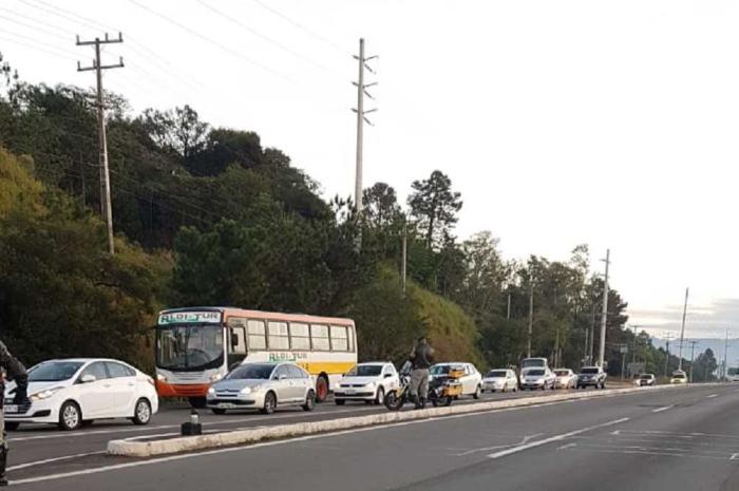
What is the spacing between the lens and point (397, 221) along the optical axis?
51.8 metres

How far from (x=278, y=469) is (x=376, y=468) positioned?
1504mm

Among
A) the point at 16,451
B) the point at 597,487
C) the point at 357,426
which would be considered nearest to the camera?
the point at 597,487

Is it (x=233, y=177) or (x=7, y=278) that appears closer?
(x=7, y=278)

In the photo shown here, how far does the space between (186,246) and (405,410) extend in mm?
15264

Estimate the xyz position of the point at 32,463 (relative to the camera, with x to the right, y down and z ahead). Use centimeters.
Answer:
(-486, 314, 1361)

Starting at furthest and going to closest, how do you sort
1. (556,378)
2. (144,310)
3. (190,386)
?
(556,378) > (144,310) > (190,386)

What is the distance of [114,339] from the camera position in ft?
108

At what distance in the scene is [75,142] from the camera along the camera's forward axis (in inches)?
2586

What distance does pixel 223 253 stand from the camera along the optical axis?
3994cm

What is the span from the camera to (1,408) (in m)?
10.4

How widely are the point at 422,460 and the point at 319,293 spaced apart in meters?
30.9

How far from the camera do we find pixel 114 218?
218ft

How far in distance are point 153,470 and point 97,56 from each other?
102ft

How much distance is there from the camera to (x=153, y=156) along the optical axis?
7200 centimetres

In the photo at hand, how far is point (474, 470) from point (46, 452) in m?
6.87

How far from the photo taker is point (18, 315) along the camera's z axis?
31.6 meters

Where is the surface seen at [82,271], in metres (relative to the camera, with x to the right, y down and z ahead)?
(-9.82, 0.90, 32.34)

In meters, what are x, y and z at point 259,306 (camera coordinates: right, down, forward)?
(-4.95, 2.75, 42.34)

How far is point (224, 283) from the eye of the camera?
39.9m

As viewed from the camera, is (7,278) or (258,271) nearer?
(7,278)

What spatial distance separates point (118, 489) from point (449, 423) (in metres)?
13.2
